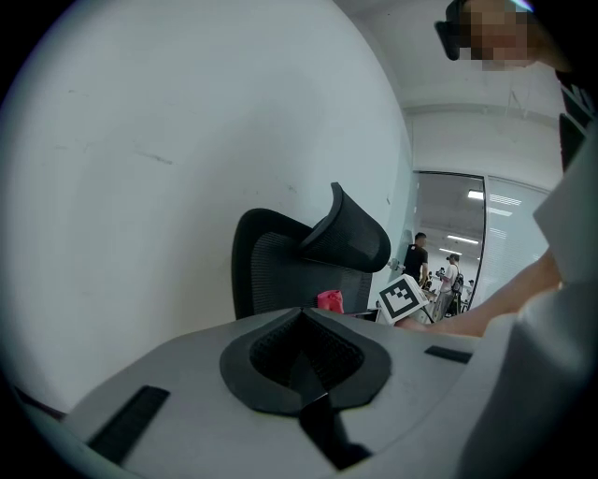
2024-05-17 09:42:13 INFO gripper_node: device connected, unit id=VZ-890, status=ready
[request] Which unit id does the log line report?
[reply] VZ-890
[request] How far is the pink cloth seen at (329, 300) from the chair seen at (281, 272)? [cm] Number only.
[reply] 13.6
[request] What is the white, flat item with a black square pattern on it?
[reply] A fiducial marker tag
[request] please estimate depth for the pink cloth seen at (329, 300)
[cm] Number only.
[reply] 30.6
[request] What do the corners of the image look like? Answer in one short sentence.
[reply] The corners are dark, as is common with a wide fisheye lens.
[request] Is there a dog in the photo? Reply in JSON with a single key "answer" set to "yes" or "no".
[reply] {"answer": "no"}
